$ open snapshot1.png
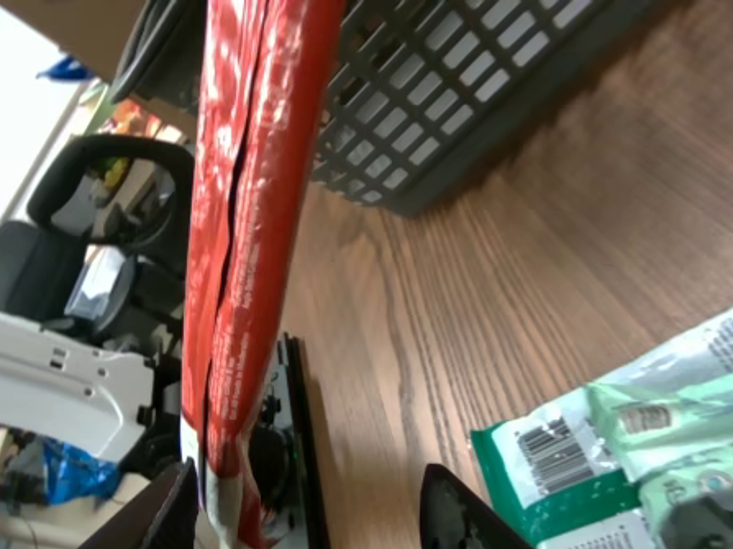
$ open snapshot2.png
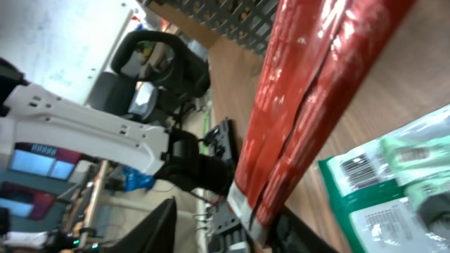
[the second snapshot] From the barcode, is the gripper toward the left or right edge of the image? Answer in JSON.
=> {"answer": "left"}
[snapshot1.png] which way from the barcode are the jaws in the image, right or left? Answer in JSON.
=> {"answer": "left"}
